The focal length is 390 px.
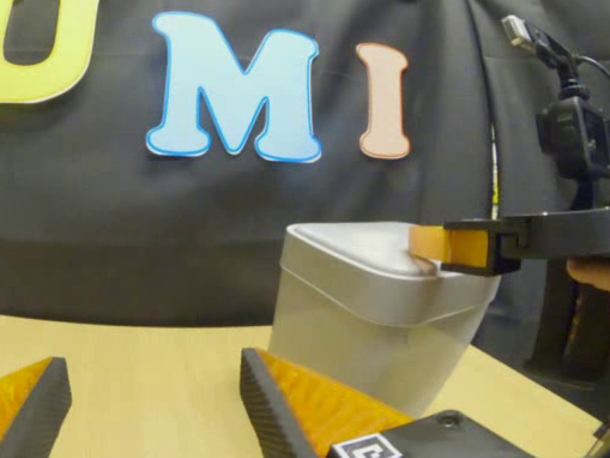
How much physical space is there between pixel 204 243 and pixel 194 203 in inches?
3.65

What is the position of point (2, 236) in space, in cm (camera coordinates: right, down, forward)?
(-52.9, 2.8, 52.7)

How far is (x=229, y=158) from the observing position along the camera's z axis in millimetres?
698

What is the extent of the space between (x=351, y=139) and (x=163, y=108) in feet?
1.32

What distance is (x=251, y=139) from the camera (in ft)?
2.31

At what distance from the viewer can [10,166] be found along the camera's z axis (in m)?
0.51

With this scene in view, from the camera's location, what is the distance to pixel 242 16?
0.66 meters

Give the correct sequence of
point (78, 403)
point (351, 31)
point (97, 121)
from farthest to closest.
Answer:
1. point (351, 31)
2. point (97, 121)
3. point (78, 403)

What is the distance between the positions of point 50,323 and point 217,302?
1.107 ft

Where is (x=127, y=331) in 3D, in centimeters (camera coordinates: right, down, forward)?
(-31.2, 22.6, 63.6)

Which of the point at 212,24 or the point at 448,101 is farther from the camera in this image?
the point at 448,101

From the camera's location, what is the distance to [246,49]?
2.212ft

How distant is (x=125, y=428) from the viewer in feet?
1.26

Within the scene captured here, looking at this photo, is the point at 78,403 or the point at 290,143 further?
the point at 290,143

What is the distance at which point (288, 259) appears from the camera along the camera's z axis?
466 mm

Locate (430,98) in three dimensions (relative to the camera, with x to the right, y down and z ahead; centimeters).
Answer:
(36.9, -36.3, 95.0)

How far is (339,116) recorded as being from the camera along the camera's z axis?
30.93 inches

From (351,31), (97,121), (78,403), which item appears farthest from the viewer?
(351,31)

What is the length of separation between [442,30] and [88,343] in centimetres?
124.8

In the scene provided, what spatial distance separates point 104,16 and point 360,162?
62.2cm

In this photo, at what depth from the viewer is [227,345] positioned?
66.7 cm

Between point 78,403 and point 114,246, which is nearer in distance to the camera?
point 78,403

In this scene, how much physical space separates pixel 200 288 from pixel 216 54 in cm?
51.7
